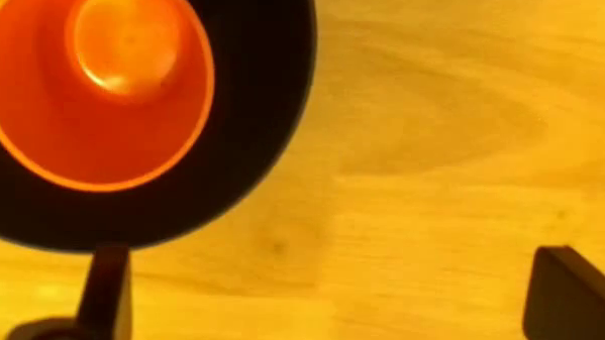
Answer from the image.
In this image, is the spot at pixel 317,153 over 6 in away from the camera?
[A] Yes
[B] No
A
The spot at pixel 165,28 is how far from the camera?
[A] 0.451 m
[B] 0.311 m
B
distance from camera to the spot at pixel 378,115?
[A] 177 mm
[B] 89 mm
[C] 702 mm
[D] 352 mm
D
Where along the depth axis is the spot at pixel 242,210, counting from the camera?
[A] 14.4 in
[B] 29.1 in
A
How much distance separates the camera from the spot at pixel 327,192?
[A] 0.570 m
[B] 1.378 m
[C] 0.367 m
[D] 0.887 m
C
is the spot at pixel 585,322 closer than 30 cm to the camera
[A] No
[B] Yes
B
